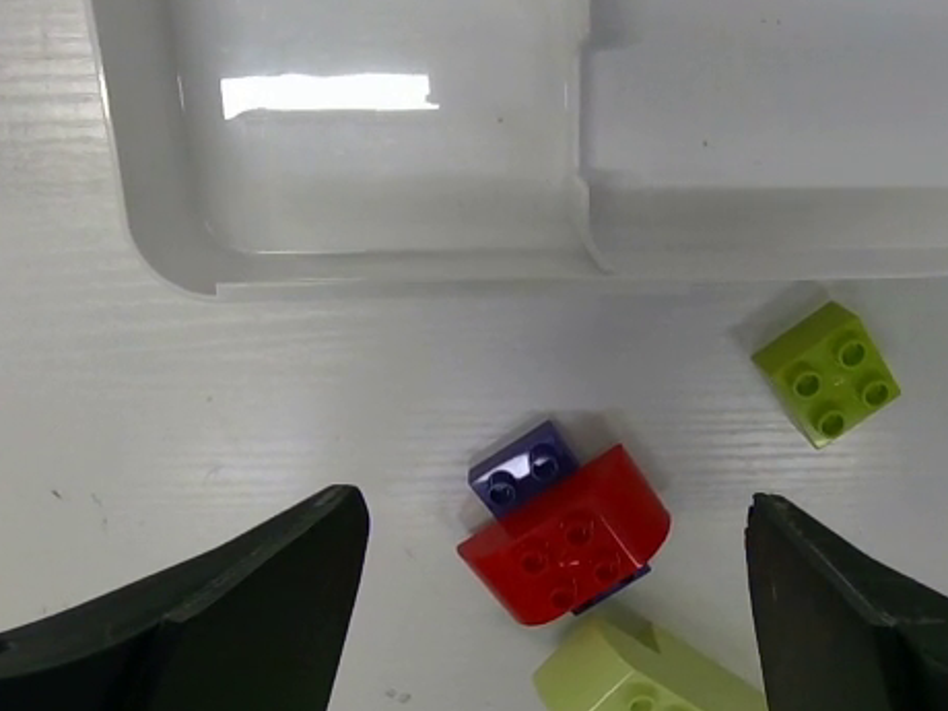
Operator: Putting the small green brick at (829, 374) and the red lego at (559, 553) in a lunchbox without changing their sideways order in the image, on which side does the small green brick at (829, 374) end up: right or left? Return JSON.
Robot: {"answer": "right"}
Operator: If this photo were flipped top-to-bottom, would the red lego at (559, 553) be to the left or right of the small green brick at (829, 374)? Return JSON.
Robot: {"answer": "left"}
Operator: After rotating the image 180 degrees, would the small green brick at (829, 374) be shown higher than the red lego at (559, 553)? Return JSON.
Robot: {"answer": "no"}
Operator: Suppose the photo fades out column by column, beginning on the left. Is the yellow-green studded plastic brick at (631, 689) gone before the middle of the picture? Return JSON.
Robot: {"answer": "no"}
